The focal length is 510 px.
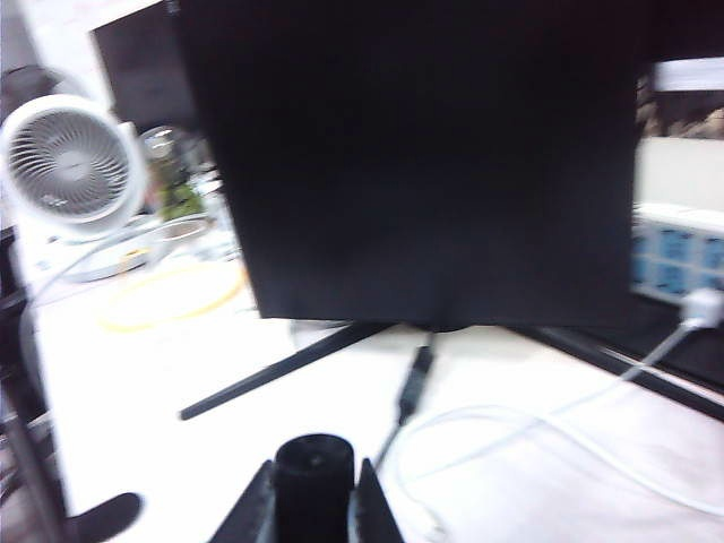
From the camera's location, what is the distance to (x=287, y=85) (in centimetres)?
41.7

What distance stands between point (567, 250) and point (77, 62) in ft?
9.616

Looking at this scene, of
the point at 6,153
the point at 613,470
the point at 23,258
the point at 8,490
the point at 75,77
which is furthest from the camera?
the point at 75,77

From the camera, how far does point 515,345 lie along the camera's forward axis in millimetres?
515

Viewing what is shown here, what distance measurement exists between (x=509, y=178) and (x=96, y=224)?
758 mm

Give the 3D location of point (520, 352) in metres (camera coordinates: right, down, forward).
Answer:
(0.149, 0.081, 0.503)

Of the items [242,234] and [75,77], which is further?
[75,77]

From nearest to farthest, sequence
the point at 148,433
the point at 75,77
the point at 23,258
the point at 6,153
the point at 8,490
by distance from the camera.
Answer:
the point at 148,433
the point at 6,153
the point at 23,258
the point at 8,490
the point at 75,77

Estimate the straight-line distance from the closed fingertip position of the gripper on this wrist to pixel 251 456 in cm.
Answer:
36.3

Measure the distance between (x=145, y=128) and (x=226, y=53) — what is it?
145.7 centimetres

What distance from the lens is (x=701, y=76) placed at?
32.4 cm

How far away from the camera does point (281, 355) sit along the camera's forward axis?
55.7cm

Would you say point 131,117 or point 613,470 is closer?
point 613,470

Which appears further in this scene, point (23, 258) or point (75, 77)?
point (75, 77)

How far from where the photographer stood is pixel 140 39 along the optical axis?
1472mm

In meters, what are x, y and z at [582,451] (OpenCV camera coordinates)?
(0.156, 0.133, 0.378)

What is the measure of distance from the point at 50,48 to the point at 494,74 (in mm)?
2892

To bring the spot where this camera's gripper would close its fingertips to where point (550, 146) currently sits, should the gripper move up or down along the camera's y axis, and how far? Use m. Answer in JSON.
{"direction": "up", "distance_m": 0.127}

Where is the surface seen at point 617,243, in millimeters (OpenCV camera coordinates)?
(190, -20, 395)

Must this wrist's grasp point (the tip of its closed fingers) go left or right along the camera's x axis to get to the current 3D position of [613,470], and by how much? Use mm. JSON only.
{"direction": "right", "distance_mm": 179}

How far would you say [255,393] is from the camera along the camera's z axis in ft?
1.673

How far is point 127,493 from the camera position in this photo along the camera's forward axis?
0.409 meters

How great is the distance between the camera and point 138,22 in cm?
144.2

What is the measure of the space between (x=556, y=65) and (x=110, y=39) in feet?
5.474

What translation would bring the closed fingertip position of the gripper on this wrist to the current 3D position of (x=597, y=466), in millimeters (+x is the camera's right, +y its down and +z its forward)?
(170, 101, 268)

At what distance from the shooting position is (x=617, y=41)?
333mm

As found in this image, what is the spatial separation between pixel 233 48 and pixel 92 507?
14.95 inches
